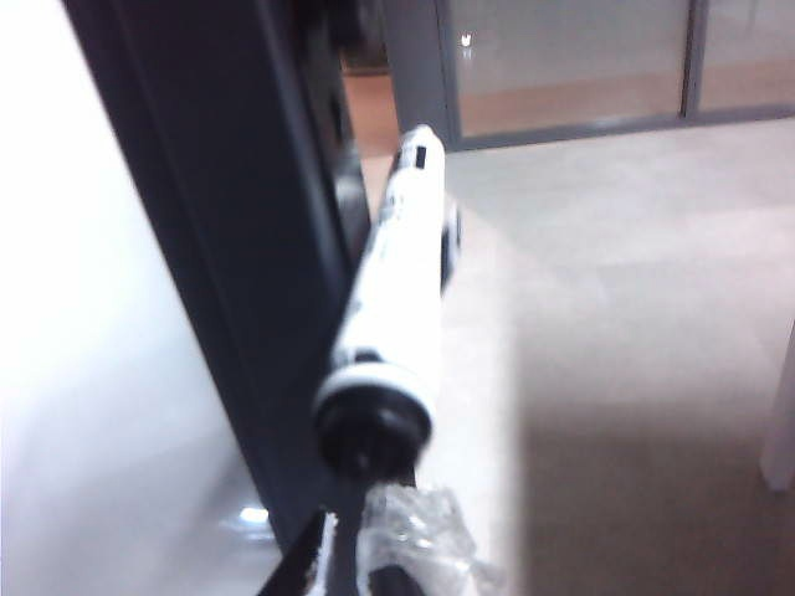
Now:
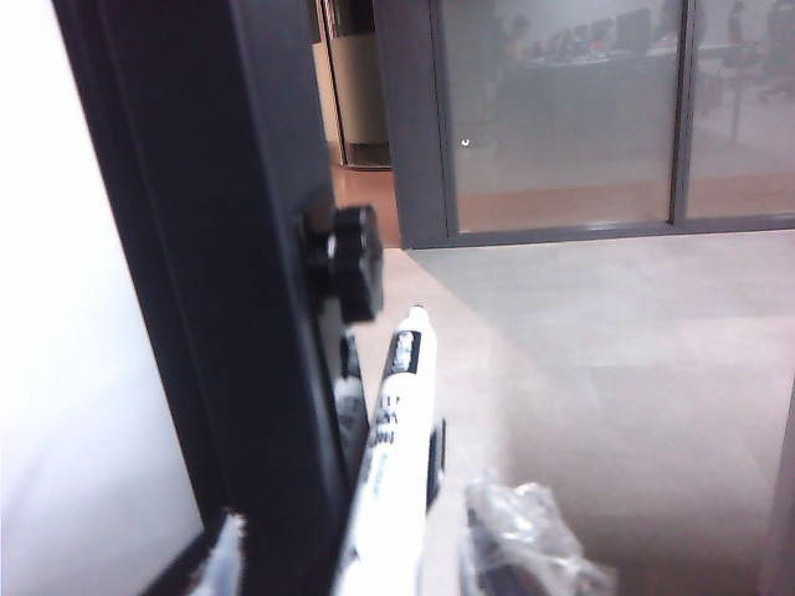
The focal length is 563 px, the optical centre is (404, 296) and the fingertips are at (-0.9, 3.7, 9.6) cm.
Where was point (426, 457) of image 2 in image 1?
[439, 248]
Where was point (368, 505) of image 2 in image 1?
[374, 266]
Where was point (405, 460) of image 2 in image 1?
[416, 232]
